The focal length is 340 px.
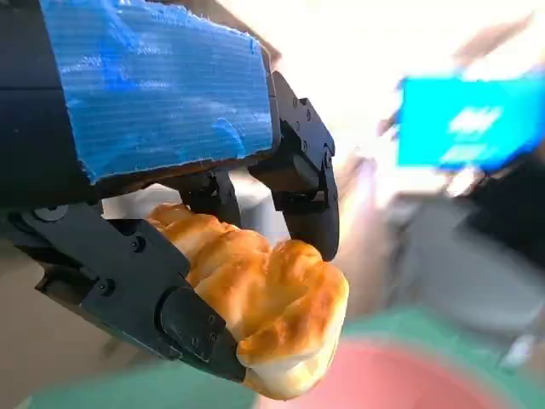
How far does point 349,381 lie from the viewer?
322 mm

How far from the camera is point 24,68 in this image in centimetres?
4.8

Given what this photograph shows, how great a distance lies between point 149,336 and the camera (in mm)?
84

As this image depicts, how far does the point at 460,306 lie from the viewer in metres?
0.954

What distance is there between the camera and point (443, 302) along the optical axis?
971 millimetres

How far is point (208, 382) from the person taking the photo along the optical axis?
0.415 meters

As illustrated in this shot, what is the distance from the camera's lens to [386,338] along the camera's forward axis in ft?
1.783

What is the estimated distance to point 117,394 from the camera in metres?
0.390

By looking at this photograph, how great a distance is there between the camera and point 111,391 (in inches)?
15.45
